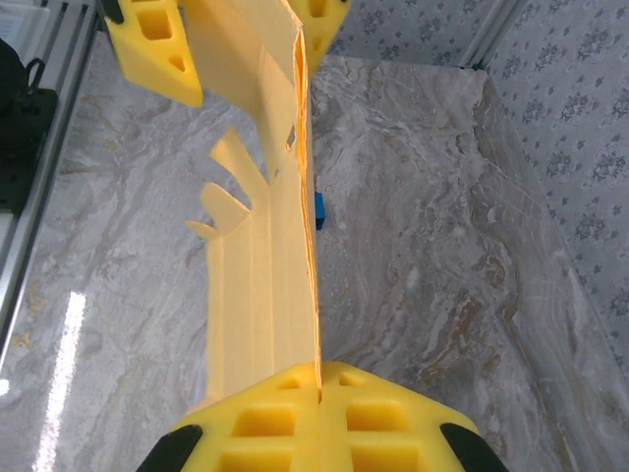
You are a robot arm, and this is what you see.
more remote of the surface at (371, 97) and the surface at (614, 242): surface at (371, 97)
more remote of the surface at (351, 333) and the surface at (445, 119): surface at (445, 119)
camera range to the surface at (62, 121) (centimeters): 52.2
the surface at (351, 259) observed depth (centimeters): 49.8
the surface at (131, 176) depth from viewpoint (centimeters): 49.8
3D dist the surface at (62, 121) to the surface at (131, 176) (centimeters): 13.6
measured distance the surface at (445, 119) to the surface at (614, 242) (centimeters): 31.5
